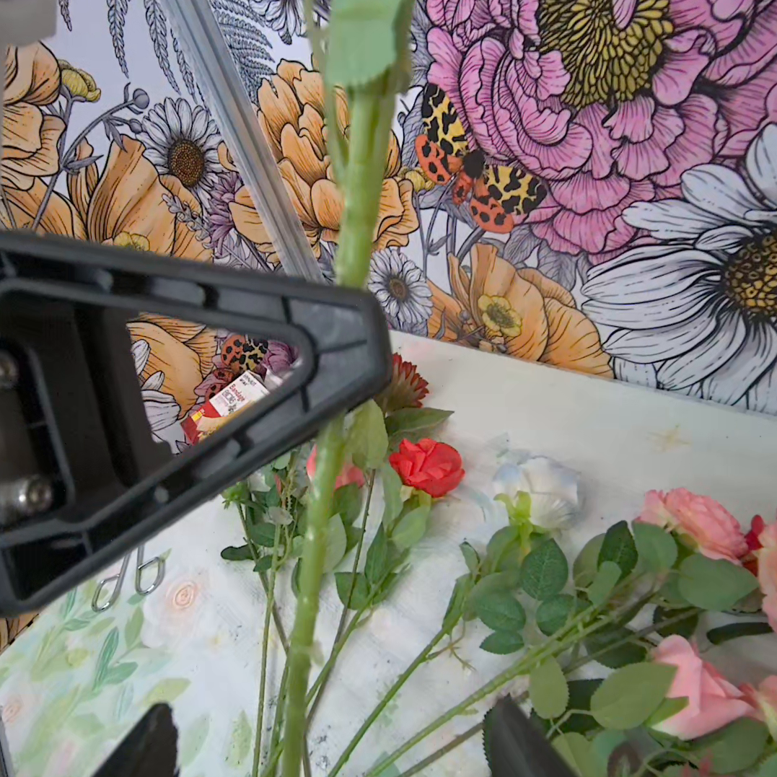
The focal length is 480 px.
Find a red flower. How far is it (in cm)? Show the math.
Position in the image: (426, 464)
Opposite edges: (397, 451), (461, 480)
Apparent span = √((461 − 397)² + (480 − 451)²) = 70 px
Actual span ≈ 7.0 cm
Depth = focal length × actual span / apparent span = 480 × 7.0 / 70 = 48.0 cm
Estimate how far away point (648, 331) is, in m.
0.49
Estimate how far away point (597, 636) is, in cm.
37.1
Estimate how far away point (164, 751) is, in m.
0.09
